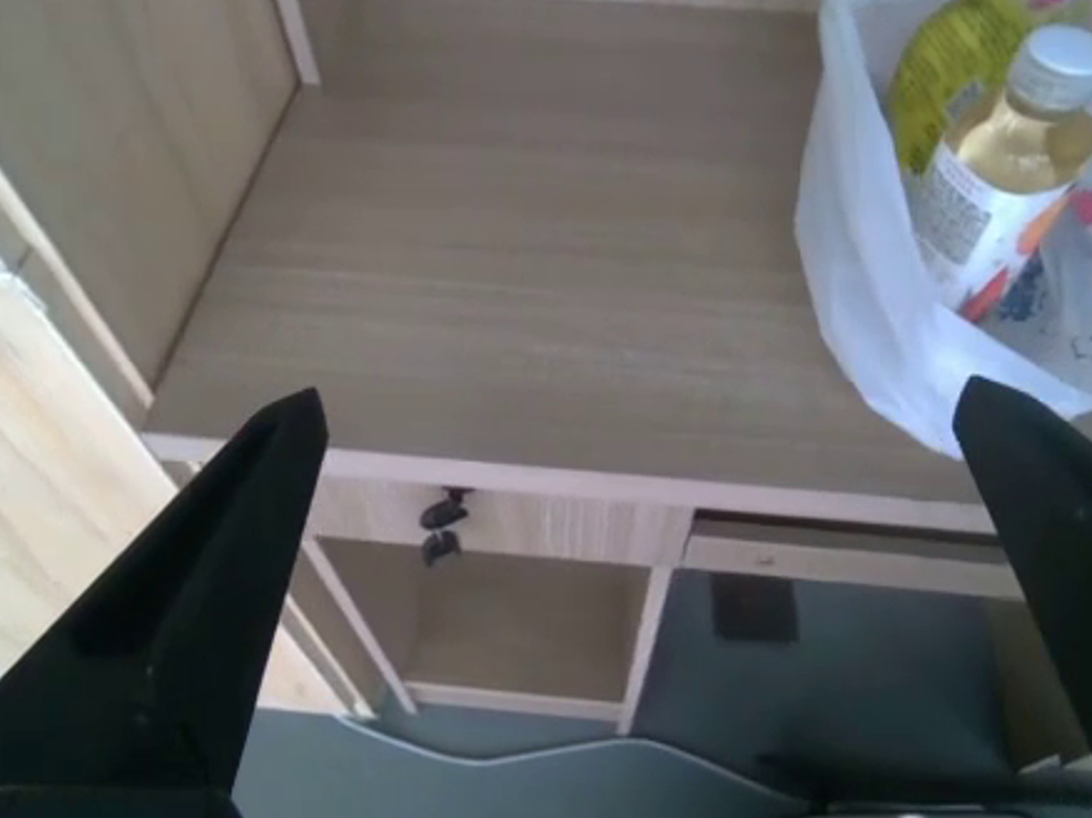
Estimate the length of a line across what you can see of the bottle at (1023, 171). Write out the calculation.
True span: about 6.5 cm
Edges: (951, 127), (1066, 198)
Span in the image = sqrt((1066 - 951)^2 + (198 - 127)^2) = 135 px
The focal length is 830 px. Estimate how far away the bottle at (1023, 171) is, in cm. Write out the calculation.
Distance = focal length * true span / span in the image = 830 * 6.5 / 135 = 40.0 cm
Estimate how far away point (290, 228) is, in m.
0.56
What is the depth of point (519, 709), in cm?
107.7
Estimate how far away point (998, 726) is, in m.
1.09
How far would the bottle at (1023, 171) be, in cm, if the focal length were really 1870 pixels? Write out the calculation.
Distance = focal length * true span / span in the image = 1870 * 6.5 / 135 = 90.0 cm
